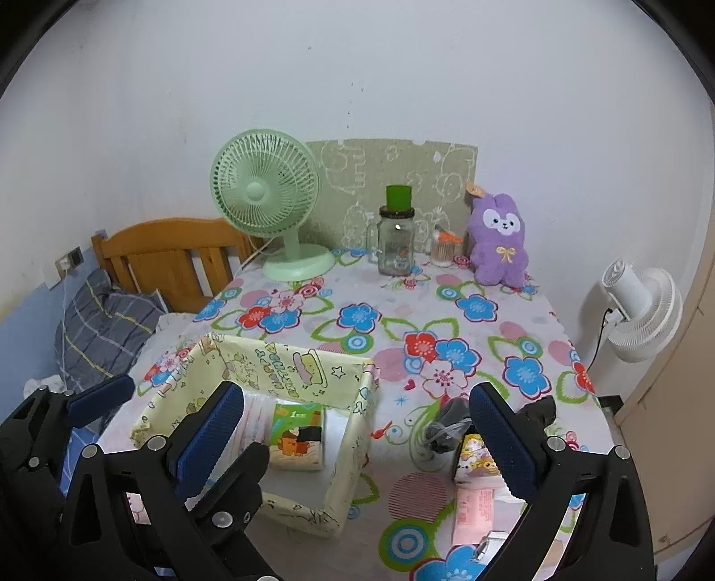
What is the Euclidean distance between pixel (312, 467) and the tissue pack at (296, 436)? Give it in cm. 3.5 centimeters
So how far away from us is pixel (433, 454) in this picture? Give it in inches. It's roughly 10.1 inches from the lens.
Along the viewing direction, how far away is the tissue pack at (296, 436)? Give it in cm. 24.7 centimeters from the camera.
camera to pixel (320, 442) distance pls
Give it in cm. That's 24.6 centimeters.
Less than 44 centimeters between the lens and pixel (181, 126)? No.
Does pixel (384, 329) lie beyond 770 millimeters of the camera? No.
